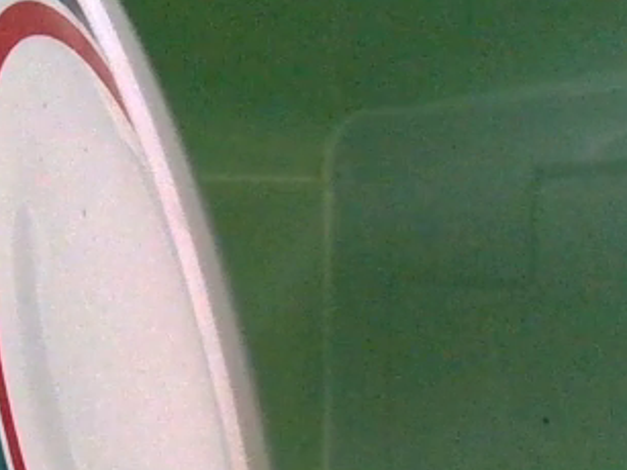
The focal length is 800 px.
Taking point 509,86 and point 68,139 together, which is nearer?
point 68,139

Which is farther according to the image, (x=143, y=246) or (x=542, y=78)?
(x=542, y=78)

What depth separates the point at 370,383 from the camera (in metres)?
0.285

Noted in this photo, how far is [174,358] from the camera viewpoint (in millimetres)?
121

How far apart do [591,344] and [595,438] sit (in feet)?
0.087

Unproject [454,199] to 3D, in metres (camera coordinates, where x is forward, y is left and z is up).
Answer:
(0.261, -0.045, 0.011)

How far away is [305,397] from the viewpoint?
0.962ft

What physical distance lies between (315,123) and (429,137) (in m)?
0.045

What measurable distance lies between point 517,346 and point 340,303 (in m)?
0.074

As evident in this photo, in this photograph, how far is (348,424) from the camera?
0.291 m

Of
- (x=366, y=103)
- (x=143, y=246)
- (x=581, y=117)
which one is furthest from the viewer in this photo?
(x=366, y=103)

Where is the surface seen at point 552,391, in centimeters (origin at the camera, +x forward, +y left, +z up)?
(23.5, -7.0, -4.6)

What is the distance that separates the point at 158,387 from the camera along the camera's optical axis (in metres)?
0.127

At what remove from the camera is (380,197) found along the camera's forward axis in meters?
0.283

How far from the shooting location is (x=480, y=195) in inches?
10.01

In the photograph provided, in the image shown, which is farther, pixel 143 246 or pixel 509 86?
pixel 509 86

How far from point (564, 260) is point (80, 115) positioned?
153 millimetres

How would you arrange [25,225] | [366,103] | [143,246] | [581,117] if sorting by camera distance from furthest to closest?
[366,103]
[581,117]
[25,225]
[143,246]

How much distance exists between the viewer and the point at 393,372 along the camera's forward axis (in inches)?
10.94

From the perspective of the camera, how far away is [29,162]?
15.1cm

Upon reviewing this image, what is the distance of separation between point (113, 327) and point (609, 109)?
0.152m

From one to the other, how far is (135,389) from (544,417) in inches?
5.68

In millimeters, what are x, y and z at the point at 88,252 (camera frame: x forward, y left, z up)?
(139, 39, -3)
